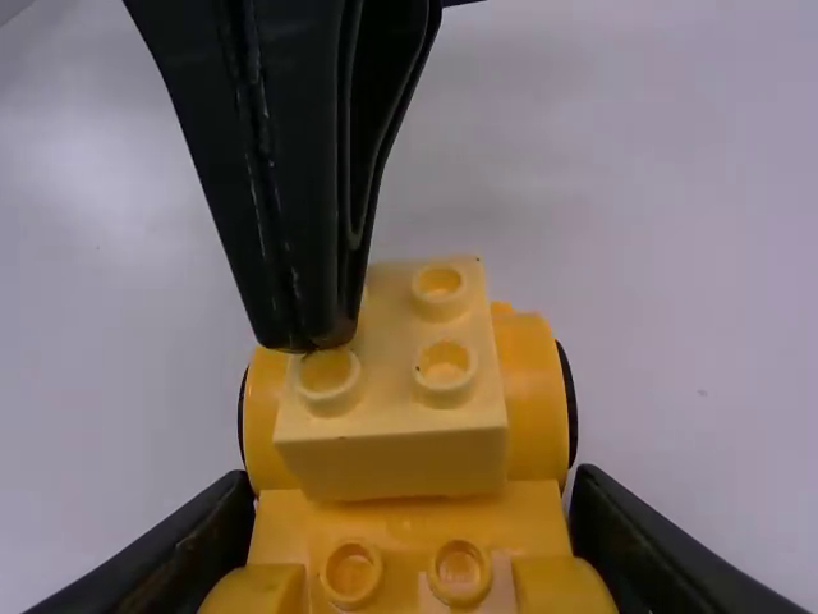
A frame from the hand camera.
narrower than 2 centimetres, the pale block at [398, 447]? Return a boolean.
false
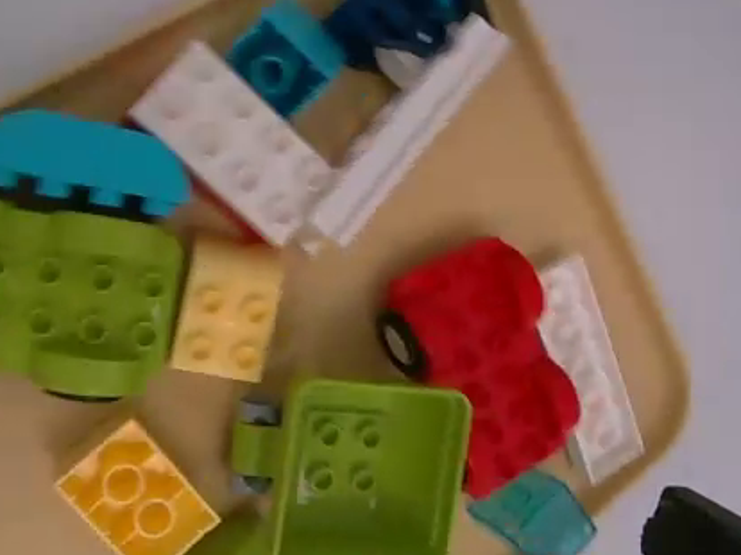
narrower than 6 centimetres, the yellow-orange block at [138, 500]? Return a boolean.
true
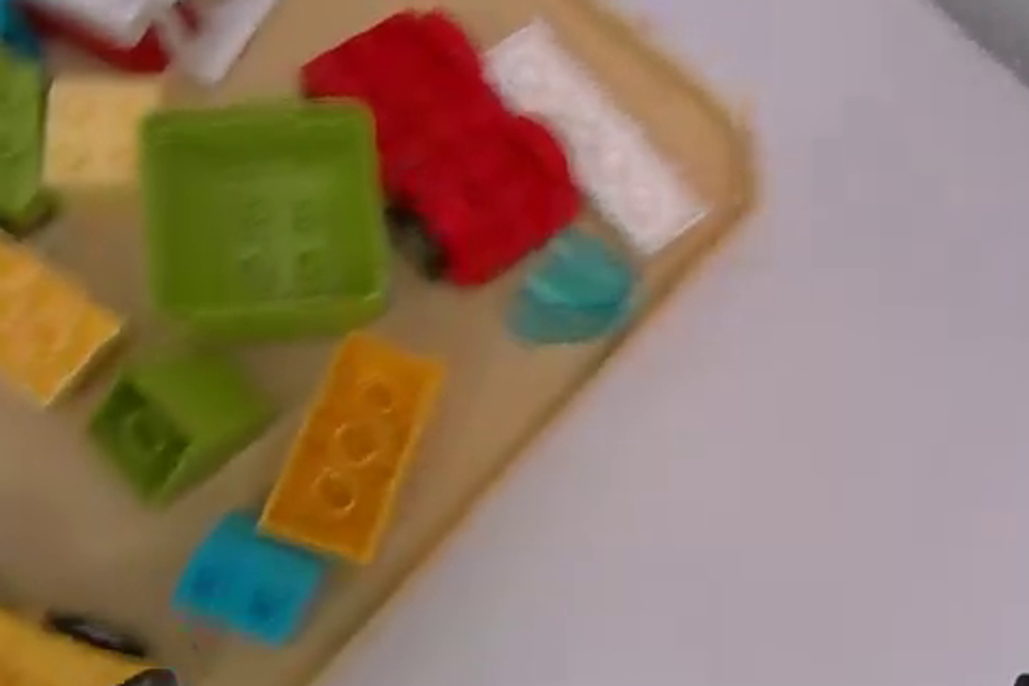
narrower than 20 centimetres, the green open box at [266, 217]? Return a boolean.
true
